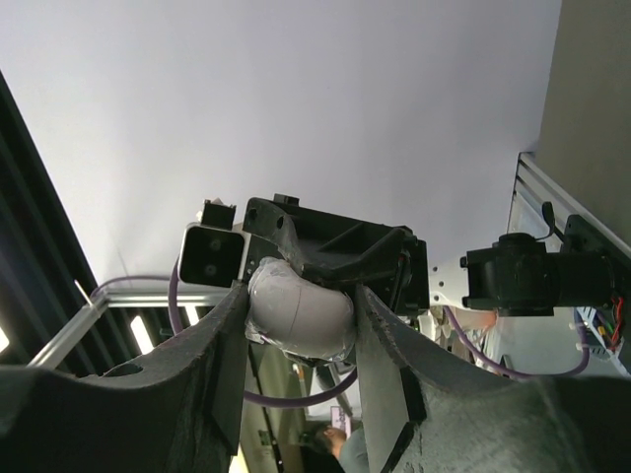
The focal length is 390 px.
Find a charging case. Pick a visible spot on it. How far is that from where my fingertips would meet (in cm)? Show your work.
Where the fingertips would meet: pixel (305, 292), depth ≈ 14.9 cm
Charging case: pixel (296, 310), depth ≈ 12.8 cm
Ahead = object depth - fingertip depth = 12.8 - 14.9 = -2.1 cm
Right of the fingertips ≈ -0.3 cm
Down from the fingertips ≈ 0.3 cm
Straight-line distance = sqrt(ahead^2 + right^2 + down^2) = sqrt((-2.1)^2 + (-0.3)^2 + 0.3^2) = 2.1 cm
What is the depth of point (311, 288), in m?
0.134
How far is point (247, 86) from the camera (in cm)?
65.0
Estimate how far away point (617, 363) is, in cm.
42.0
